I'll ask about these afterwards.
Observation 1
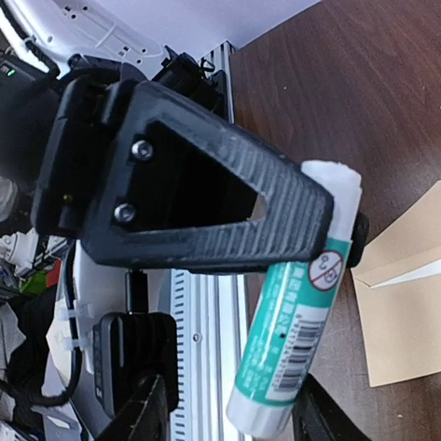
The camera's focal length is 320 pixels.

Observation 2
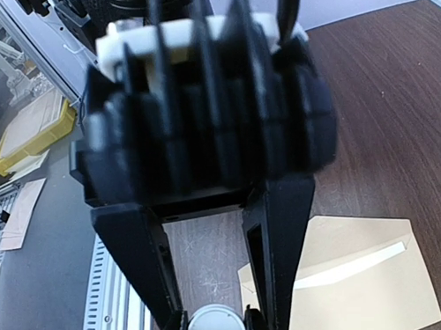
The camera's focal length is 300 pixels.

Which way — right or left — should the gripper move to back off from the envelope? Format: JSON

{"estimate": "left"}

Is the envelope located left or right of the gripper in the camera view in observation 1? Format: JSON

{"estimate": "right"}

